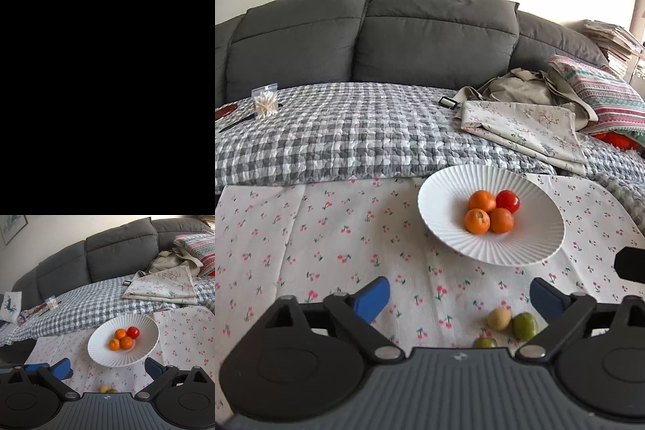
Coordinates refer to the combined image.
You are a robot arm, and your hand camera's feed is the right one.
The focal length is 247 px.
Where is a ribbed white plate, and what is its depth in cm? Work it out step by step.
Location: (450, 205)
Edge pixels: (419, 190), (563, 240)
Size in pixels = √((563 − 419)² + (240 − 190)²) = 152 px
True size ≈ 21.6 cm
Depth = focal length × true size / size in pixels = 247 × 21.6 / 152 = 35.1 cm
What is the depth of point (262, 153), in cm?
33.0
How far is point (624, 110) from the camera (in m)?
0.582
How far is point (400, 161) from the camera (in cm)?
41.1
